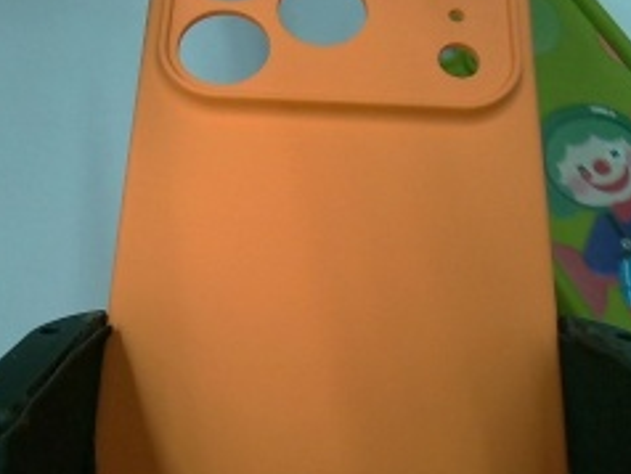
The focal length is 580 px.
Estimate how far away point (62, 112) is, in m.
0.201
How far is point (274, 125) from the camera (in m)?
0.091
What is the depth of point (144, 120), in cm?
9.1
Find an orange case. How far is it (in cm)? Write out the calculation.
Position in the image: (335, 459)
Endpoints: (112, 301), (552, 301)
Apparent size = 552 − 112 = 440 px
True size ≈ 6.5 cm
Depth = focal length × true size ÷ apparent size = 580 × 6.5 ÷ 440 = 8.6 cm
